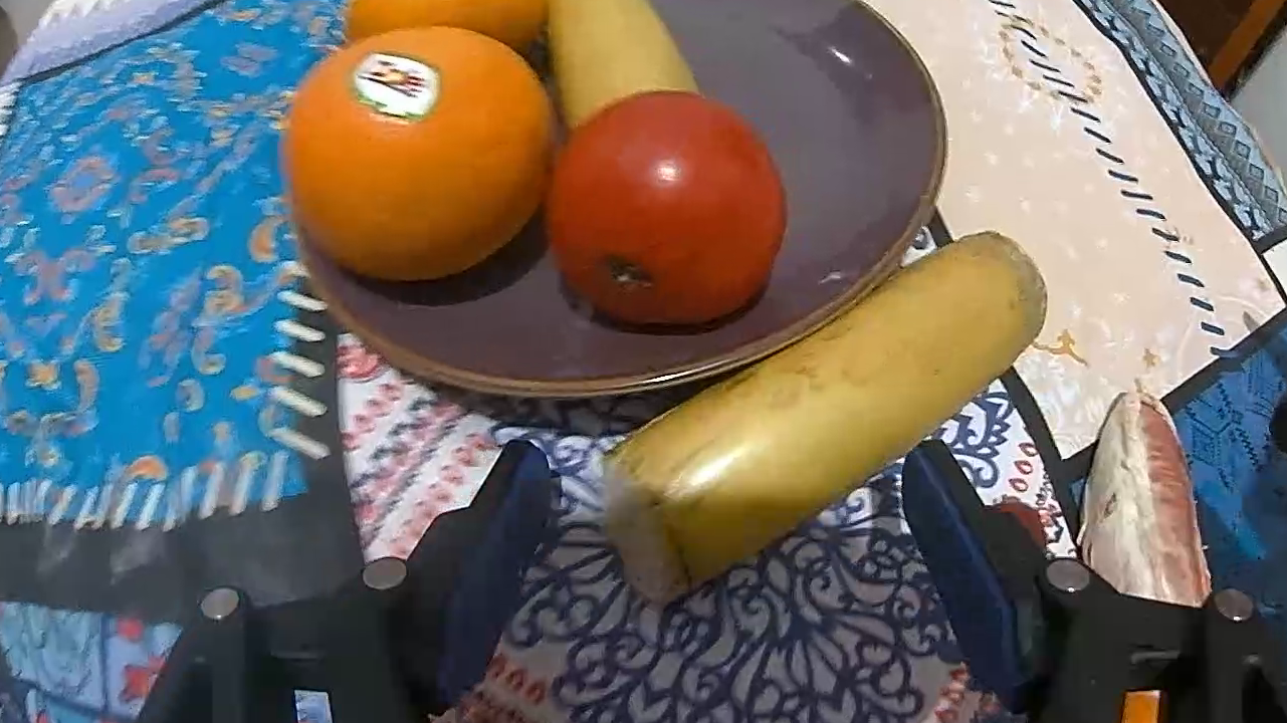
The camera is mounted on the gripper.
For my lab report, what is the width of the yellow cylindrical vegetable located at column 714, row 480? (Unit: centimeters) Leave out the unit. 3.1
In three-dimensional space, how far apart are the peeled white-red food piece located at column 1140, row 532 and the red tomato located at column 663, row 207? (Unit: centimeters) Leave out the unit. 13.3
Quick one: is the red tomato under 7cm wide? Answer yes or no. Yes.
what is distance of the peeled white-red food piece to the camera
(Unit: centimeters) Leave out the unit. 11.6
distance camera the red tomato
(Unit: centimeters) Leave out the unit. 11.1
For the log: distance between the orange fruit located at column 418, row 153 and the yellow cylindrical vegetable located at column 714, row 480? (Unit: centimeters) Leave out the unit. 8.3
